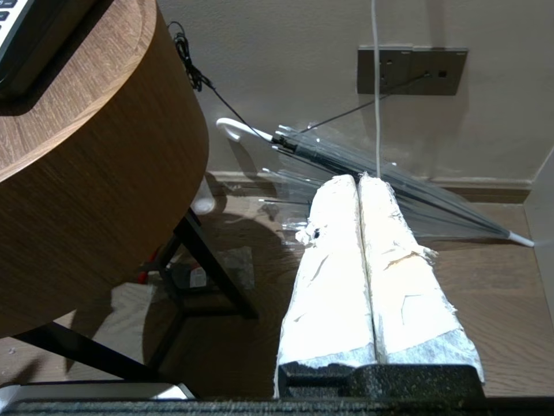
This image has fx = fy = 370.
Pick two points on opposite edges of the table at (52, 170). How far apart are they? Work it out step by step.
Physical size ~ 16.8 cm
Edges: (10, 110), (127, 277)
Size in pixels = sqrt((127 - 10)**2 + (277 - 110)**2) = 204 px
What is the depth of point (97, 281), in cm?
33.7
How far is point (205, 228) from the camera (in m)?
0.918
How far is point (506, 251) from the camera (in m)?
0.836
